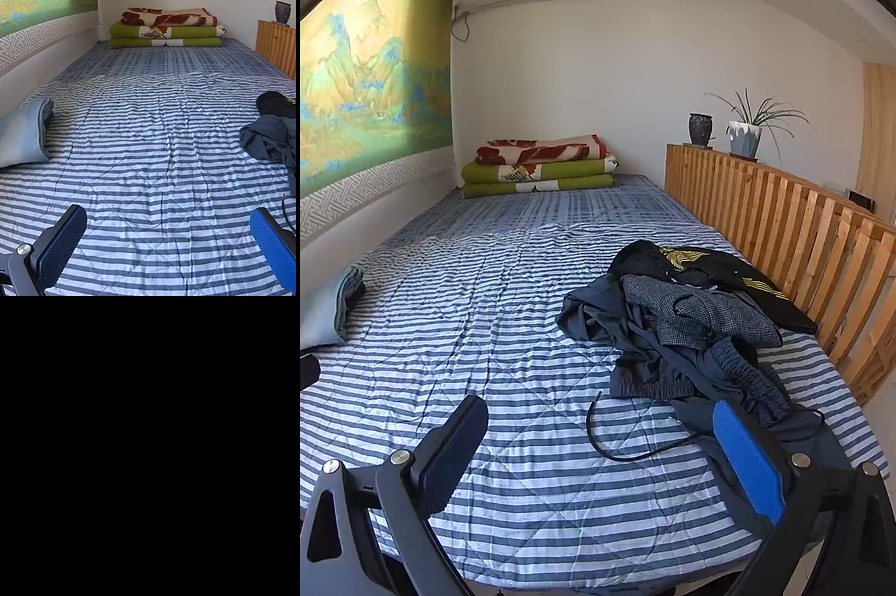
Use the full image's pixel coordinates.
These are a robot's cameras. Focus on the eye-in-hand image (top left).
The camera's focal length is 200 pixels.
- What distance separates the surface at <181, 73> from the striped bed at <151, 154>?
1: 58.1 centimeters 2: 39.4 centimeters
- 1
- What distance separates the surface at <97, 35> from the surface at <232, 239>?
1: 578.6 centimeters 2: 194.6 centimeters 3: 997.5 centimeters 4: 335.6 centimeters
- 2
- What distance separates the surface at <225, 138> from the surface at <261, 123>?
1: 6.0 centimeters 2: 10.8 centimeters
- 2
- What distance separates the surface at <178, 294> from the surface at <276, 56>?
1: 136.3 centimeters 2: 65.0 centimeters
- 1
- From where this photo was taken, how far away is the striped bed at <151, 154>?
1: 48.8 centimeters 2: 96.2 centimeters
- 1
